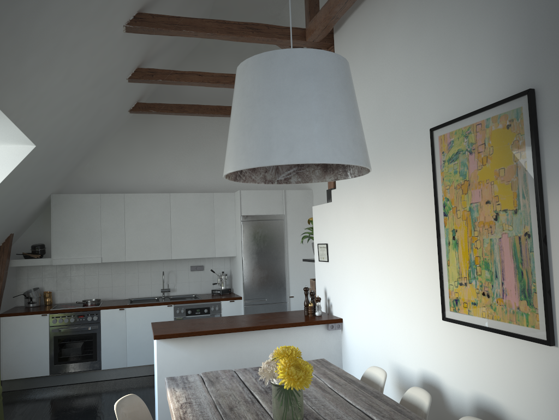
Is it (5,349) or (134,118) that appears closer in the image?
(5,349)

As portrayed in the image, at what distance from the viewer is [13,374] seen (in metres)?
5.71

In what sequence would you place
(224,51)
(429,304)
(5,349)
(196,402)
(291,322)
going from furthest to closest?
(224,51) > (5,349) > (291,322) > (429,304) > (196,402)

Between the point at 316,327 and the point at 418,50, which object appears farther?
the point at 316,327

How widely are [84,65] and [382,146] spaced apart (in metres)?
2.49

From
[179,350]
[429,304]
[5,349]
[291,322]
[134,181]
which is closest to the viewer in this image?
[429,304]

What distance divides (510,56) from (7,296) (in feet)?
21.3

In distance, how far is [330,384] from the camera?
9.46 ft

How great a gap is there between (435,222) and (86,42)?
2.84 m

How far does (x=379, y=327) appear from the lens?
3.77m

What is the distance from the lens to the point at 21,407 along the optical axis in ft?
16.8

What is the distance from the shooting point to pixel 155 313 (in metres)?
6.21

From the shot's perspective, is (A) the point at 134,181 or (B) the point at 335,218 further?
(A) the point at 134,181

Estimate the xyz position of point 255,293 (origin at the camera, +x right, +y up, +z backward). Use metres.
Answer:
(-0.33, -1.13, -6.57)

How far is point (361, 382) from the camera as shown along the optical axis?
9.51 feet

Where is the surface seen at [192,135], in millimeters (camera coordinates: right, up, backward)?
(-1299, 1110, -7267)

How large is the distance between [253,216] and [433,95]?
12.9ft

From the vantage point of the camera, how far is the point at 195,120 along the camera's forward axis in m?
7.29

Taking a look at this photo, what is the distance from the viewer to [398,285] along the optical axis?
3489mm

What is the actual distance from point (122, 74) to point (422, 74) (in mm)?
3254

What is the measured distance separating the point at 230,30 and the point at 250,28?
182 mm

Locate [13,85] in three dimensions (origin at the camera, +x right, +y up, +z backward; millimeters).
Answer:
(-1717, 803, -3131)

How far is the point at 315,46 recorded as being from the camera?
4.64 meters
